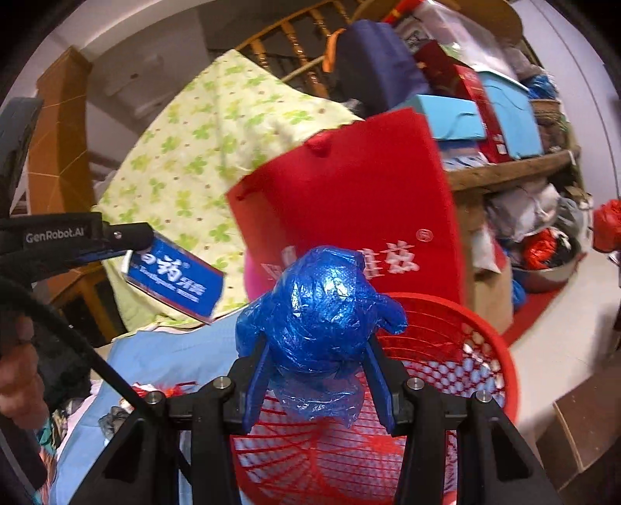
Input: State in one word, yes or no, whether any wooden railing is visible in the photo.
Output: Yes
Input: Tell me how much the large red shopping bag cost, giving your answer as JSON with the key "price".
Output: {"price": "cannot tell from the photo"}
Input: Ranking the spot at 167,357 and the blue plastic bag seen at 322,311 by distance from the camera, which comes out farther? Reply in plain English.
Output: Between the spot at 167,357 and the blue plastic bag seen at 322,311, the greater distance from the camera belongs to the spot at 167,357.
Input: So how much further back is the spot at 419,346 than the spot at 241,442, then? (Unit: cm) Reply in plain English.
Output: Along the optical axis, the spot at 419,346 is offset behind the spot at 241,442 by 9.0 cm.
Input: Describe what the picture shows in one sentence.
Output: A black gripper holds a shiny blue plastic bundle over a red plastic basket in a cluttered room, with a large red bag, patterned cloth and a loaded wooden shelf behind it.
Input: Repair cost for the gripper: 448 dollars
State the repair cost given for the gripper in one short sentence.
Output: The repair cost is 448 dollars.
